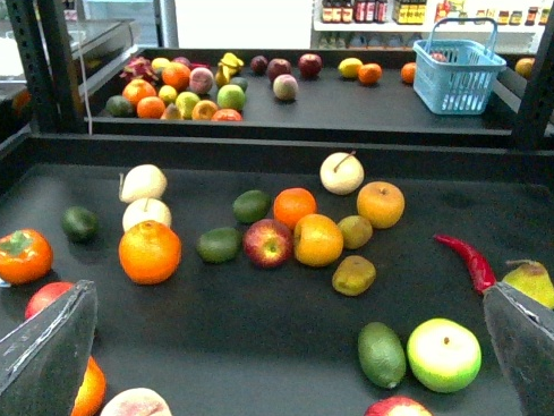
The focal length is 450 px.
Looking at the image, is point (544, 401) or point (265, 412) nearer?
point (544, 401)

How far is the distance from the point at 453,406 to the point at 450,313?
0.541 ft

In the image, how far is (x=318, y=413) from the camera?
0.550 m

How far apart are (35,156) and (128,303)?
0.597 metres

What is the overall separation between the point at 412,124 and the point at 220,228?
0.874 metres

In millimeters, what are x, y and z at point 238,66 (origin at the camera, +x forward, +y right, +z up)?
(1845, -160, 586)

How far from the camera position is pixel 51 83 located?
103.0cm

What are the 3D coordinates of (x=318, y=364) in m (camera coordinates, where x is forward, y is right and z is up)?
(0.610, 0.055, -0.208)

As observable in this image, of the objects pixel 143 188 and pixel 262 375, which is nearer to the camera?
pixel 262 375

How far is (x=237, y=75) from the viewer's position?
1.886 m

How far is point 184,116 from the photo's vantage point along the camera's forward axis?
135.3cm

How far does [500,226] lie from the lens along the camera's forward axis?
91.2 cm

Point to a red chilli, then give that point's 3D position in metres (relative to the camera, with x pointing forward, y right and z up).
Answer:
[478,266], at (0.770, 0.334, -0.098)

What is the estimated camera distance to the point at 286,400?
56.2 cm

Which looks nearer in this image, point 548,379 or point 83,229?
point 548,379

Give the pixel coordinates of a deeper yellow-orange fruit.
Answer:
(318, 240)

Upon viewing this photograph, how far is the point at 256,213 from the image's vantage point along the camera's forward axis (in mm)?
883

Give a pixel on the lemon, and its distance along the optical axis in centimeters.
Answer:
(350, 68), 184.8 centimeters

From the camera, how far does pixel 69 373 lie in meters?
0.086

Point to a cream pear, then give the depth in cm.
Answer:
(341, 172), 99.0 cm

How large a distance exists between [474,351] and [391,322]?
13.1 cm
